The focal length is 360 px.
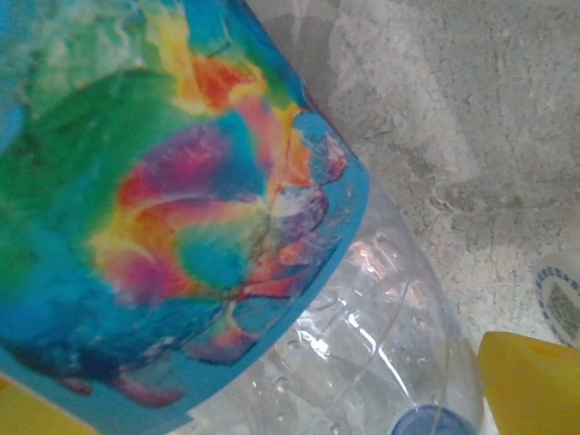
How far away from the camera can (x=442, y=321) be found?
0.129 meters

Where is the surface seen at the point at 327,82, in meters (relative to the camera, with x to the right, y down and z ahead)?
(0.009, -0.037, 0.098)

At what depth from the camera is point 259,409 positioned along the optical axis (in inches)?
5.70

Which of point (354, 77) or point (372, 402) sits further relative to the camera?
point (372, 402)

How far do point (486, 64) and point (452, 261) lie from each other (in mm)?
62

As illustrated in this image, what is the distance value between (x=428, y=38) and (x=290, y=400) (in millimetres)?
136

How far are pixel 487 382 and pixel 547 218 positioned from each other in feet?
0.196

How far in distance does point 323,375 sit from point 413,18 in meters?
0.125

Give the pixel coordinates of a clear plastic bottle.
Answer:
(362, 344)

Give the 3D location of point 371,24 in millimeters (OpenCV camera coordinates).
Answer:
(20, -51, 92)

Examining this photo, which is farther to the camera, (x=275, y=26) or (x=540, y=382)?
(x=275, y=26)

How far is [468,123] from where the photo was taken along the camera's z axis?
0.103 metres

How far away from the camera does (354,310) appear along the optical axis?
0.128 metres

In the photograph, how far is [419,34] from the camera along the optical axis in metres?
0.094

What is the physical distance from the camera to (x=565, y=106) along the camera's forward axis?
102 millimetres

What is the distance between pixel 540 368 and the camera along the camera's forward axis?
0.227 feet

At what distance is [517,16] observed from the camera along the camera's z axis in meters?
0.093

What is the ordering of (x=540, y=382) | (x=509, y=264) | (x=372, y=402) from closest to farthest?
(x=540, y=382)
(x=509, y=264)
(x=372, y=402)
